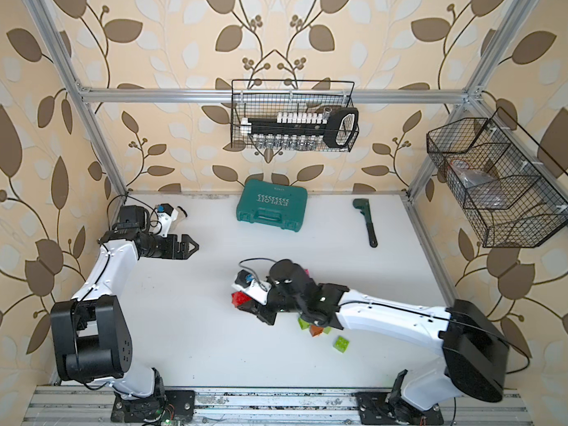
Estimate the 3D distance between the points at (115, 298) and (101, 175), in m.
0.80
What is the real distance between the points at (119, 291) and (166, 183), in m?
0.77
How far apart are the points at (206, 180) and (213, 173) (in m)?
0.05
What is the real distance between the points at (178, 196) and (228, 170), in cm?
23.2
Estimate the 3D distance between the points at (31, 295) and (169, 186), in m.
0.62
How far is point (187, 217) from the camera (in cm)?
115.2
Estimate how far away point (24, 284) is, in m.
0.75
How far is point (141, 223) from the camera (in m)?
0.73
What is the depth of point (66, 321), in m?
0.44
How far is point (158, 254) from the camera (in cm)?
77.0
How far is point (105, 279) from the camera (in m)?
0.51
